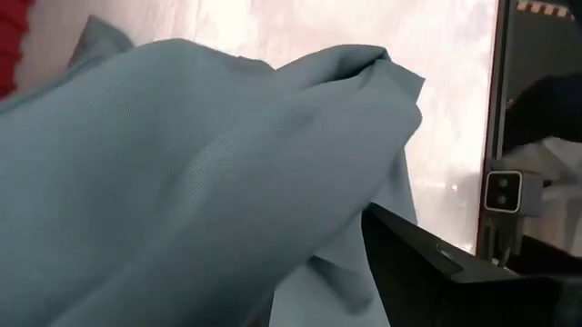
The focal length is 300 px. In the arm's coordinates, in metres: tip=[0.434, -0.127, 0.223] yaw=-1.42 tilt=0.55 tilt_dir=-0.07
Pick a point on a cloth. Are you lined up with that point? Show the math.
Cloth: pixel (132, 150)
Going straight down, the gripper lands at: (278, 220)
Error right in the picture ≈ -0.104 m
Error up in the picture ≈ 0.044 m
Picture right, in the arm's axes = (cos(yaw), sin(yaw)) = (cos(-1.42), sin(-1.42)) = (0.150, -0.989)
Picture up, in the arm's axes = (-sin(yaw), cos(yaw)) = (0.989, 0.150)
Move = error right · picture right + error up · picture up = -0.104 · (0.150, -0.989) + 0.044 · (0.989, 0.150) = (0.028, 0.109) m
New position = tip + move = (0.434, -0.127) + (0.028, 0.109) = (0.462, -0.018) m
Length of the move = √(0.028² + 0.109²) = 0.113 m
Lined up (within 0.02 m)? 0.113 ≥ 0.02, so no
